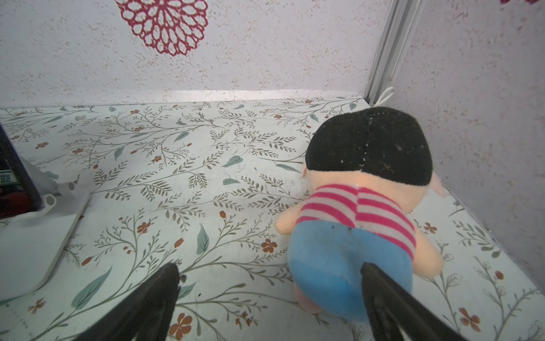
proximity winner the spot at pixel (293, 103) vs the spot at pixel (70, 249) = the spot at pixel (70, 249)
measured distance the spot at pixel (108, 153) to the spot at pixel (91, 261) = 7 in
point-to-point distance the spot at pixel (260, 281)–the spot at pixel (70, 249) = 8 in
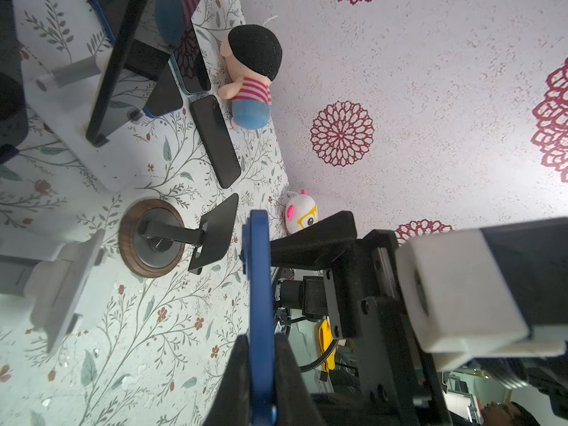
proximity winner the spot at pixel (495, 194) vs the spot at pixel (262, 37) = the spot at pixel (262, 37)
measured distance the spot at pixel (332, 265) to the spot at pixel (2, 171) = 11 in
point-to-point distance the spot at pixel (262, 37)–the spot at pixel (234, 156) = 8 in
